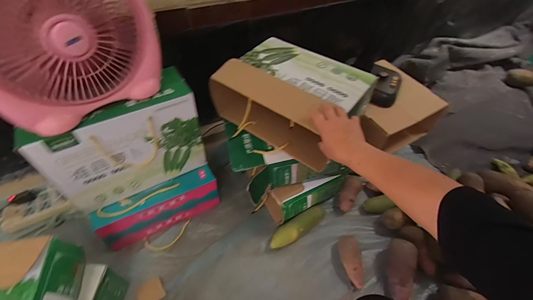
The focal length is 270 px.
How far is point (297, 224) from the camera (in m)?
0.80
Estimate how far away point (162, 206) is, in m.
0.75
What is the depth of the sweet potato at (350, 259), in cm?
76.3
